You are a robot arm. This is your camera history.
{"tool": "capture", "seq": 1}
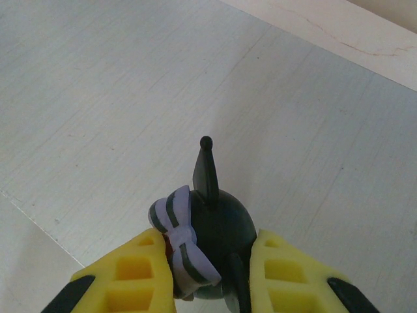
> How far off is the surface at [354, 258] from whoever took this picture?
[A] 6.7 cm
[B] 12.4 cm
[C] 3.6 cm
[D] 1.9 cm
[B] 12.4 cm
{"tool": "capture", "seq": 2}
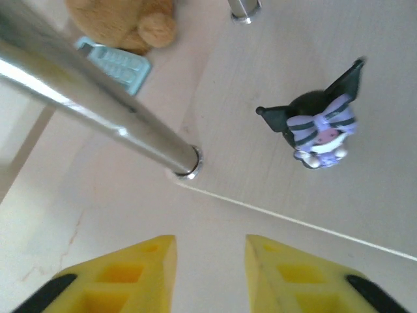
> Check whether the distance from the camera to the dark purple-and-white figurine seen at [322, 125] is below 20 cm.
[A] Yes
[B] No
[A] Yes
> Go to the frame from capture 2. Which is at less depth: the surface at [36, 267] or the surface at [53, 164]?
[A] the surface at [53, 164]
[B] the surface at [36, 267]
[B] the surface at [36, 267]
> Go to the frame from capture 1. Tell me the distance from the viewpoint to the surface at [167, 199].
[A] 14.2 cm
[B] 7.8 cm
[B] 7.8 cm
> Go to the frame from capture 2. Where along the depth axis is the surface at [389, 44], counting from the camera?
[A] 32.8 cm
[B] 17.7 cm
[B] 17.7 cm
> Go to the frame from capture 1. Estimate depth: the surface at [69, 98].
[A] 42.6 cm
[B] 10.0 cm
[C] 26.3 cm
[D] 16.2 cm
[D] 16.2 cm
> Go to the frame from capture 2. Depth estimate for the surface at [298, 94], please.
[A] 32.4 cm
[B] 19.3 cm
[B] 19.3 cm
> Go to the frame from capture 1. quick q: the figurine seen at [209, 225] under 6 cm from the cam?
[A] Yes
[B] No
[B] No
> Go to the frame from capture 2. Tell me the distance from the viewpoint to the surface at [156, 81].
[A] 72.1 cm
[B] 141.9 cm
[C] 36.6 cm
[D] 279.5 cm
[C] 36.6 cm
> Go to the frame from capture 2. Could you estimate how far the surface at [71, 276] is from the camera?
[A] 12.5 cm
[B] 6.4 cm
[B] 6.4 cm
